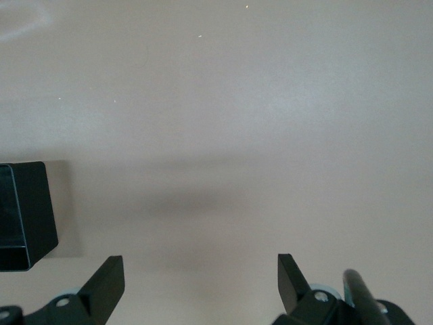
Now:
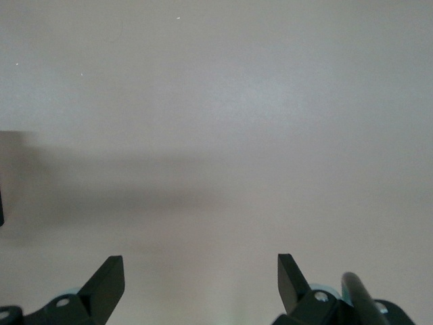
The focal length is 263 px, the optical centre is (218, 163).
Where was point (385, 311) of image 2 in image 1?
on the gripper
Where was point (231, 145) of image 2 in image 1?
[262, 156]
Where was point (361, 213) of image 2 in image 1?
[411, 218]
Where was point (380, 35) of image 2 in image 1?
[418, 22]
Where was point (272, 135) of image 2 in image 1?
[304, 142]
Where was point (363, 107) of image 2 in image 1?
[404, 103]
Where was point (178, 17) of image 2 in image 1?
[199, 35]
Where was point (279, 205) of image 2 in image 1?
[318, 213]
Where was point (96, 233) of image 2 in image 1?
[139, 249]
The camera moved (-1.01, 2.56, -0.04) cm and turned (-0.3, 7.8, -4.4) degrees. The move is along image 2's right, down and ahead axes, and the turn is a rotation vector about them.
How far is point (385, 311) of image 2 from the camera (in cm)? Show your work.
Same point in image 1: it moves with the camera, so can't triangulate
Depth ≈ 9.3 cm
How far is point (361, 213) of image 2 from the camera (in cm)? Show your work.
Same point in image 1: (411, 218)
Lens distortion: small
Corrected for the turn = (411, 218) rotated by (0.3, -7.8, 4.4) degrees = (356, 224)
Shift in y = 224 - 213 = 11 px
Pixels from centre = 224 - 163 = 61 px
Depth = (focal length × move down - pixels from centre × move ahead) / shift = (263 × 2.56 - 61 × (-0.04)) / 11 = (673.28 - (-2.44)) / 11 = 675.72 / 11 = 61.4 cm
